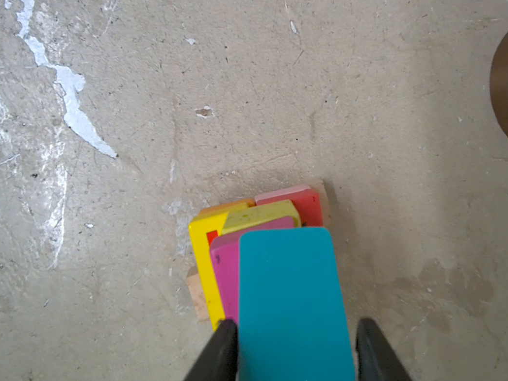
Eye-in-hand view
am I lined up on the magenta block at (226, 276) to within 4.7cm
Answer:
Yep.
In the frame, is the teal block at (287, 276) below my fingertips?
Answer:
Nope.
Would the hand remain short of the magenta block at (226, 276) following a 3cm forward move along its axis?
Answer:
Nope.
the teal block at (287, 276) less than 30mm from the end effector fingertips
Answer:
Yep.
